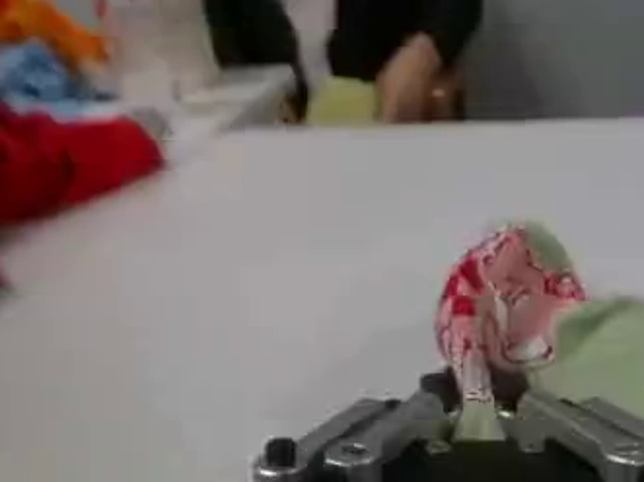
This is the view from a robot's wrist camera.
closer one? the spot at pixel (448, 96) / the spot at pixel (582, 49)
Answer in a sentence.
Of the spot at pixel (448, 96) and the spot at pixel (582, 49), the shallower in depth is the spot at pixel (448, 96).
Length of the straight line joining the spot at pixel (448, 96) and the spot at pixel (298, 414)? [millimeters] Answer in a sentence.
From the spot at pixel (448, 96) to the spot at pixel (298, 414) it is 862 mm.
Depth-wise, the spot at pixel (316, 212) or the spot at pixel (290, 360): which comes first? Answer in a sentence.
Of the spot at pixel (316, 212) and the spot at pixel (290, 360), the one in front from the camera's view is the spot at pixel (290, 360).
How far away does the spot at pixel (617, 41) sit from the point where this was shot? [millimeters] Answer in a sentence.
The spot at pixel (617, 41) has a depth from the camera of 1607 mm.
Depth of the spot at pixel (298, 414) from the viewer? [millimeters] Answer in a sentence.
The spot at pixel (298, 414) lies at roughly 273 mm from the camera.
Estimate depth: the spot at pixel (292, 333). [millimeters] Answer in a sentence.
Seen from the camera, the spot at pixel (292, 333) lies at a depth of 326 mm.
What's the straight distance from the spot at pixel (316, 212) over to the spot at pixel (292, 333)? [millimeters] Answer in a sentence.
The segment joining the spot at pixel (316, 212) and the spot at pixel (292, 333) has a length of 140 mm.
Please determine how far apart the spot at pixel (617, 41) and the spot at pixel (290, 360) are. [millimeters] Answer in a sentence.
A straight line from the spot at pixel (617, 41) to the spot at pixel (290, 360) would be 1640 mm long.
